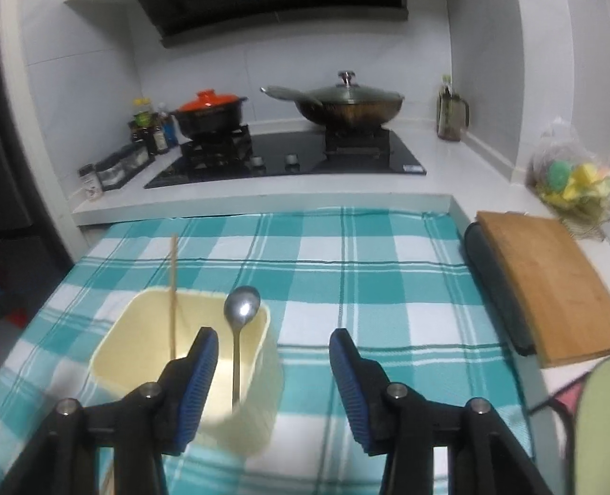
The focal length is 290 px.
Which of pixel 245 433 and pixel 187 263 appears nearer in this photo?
pixel 245 433

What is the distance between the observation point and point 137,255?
0.552 m

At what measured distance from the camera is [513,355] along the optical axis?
28.8 cm

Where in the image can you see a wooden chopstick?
[173, 288]

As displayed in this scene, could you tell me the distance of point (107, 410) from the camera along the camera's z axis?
0.061m

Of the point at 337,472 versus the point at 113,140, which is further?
the point at 113,140

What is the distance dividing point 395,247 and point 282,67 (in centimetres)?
81.4

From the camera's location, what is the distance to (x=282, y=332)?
380mm

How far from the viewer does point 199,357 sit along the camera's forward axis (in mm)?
91

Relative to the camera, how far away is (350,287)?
17.38 inches

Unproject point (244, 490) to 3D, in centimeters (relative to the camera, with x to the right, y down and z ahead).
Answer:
(-5.3, 24.2, 21.1)

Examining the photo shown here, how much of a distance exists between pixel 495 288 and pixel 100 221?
36.39 inches

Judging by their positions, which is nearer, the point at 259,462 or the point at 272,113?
the point at 259,462

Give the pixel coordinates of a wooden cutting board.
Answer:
[548, 279]

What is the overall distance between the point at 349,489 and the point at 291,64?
115.4cm

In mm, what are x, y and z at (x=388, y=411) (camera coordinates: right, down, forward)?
(24, 44, 69)

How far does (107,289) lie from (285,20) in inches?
38.04

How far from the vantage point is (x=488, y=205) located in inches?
20.26

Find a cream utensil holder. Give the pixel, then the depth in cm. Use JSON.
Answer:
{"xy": [121, 346], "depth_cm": 24.5}

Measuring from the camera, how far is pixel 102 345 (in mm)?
220

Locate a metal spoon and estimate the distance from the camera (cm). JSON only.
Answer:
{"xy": [240, 308], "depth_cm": 25.8}
